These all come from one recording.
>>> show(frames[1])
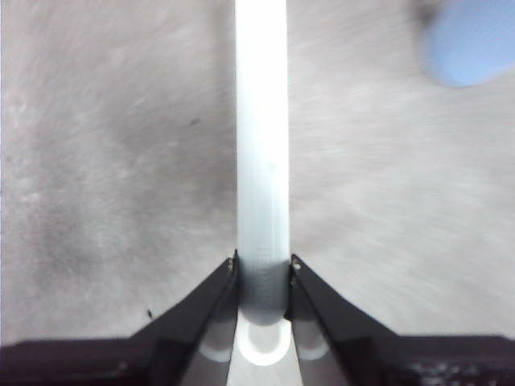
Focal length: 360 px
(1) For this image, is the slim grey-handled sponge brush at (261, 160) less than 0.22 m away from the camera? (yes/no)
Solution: yes
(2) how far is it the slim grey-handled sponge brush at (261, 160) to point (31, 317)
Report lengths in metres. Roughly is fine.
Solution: As the crow flies, the slim grey-handled sponge brush at (261, 160) to point (31, 317) is 0.17 m.
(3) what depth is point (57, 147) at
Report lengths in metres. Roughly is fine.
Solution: In this image, the depth of point (57, 147) is roughly 0.22 m.
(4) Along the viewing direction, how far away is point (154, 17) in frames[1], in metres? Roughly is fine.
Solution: As far as I can tell, point (154, 17) in frames[1] is 0.25 m from the camera.
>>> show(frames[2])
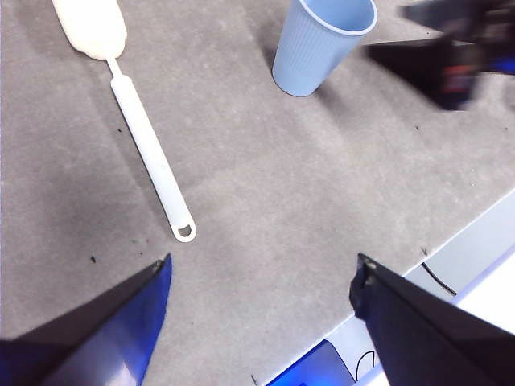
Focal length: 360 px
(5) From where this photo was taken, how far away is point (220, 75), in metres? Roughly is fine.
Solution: The z-distance from the camera to point (220, 75) is 0.41 m.
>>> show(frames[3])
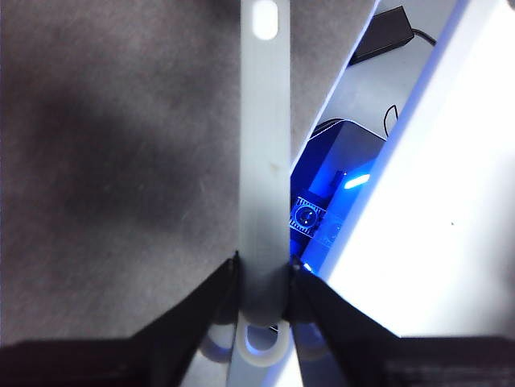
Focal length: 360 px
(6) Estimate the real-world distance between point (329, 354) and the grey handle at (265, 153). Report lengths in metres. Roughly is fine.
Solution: The distance of point (329, 354) from the grey handle at (265, 153) is about 0.06 m.
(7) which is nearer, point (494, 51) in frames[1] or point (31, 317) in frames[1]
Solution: Out of point (494, 51) in frames[1] and point (31, 317) in frames[1], closest to the camera is point (31, 317) in frames[1].
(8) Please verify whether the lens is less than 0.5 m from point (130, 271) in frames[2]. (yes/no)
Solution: yes
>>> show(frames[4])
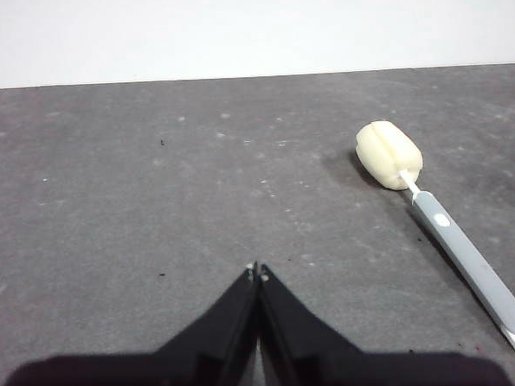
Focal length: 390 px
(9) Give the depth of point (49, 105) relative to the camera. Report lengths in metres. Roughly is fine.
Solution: The scene depth at point (49, 105) is 0.61 m.
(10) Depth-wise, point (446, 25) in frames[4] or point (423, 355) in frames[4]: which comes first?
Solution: Between point (423, 355) in frames[4] and point (446, 25) in frames[4], the nearer to the camera turns out to be point (423, 355) in frames[4].
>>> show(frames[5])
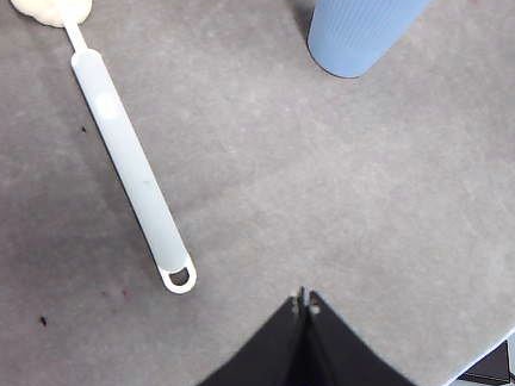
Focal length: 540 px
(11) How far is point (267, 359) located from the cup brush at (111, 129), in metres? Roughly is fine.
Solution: Measured point to point, point (267, 359) and the cup brush at (111, 129) are 0.27 m apart.
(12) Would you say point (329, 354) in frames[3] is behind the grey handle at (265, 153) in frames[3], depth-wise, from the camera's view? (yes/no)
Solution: no
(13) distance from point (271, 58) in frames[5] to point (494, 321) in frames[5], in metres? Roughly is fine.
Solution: The real-world distance between point (271, 58) in frames[5] and point (494, 321) in frames[5] is approximately 0.25 m.
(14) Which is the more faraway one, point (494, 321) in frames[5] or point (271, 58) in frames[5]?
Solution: From the camera's viewpoint, the farther of point (494, 321) in frames[5] and point (271, 58) in frames[5] is point (271, 58) in frames[5].
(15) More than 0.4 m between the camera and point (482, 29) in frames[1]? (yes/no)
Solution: no
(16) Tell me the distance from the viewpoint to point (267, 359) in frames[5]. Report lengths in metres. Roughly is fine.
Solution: Seen from the camera, point (267, 359) in frames[5] lies at a depth of 0.10 m.
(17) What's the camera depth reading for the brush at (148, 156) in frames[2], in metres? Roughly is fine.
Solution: Seen from the camera, the brush at (148, 156) in frames[2] lies at a depth of 0.32 m.
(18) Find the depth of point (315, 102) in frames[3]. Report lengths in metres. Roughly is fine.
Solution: Point (315, 102) in frames[3] has a depth from the camera of 0.22 m.
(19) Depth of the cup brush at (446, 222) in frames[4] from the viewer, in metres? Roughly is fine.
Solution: The photo places the cup brush at (446, 222) in frames[4] at a depth of 0.33 m.
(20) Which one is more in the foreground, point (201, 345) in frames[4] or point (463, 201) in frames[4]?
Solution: Of point (201, 345) in frames[4] and point (463, 201) in frames[4], nearest the camera position is point (201, 345) in frames[4].
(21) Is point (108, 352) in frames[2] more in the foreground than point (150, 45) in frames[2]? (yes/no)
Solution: yes
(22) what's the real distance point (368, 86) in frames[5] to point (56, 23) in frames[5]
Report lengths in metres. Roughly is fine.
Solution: Going straight from point (368, 86) in frames[5] to point (56, 23) in frames[5] covers 0.23 m.
